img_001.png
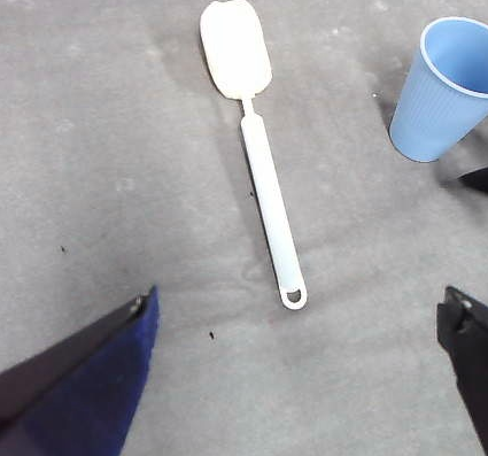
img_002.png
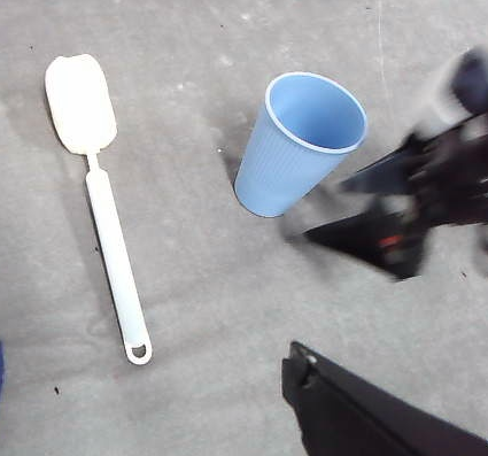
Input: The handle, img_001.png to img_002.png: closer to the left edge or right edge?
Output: Left edge.
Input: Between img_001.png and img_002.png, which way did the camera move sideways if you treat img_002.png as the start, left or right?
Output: Left.
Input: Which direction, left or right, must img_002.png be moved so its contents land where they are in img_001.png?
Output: Right.
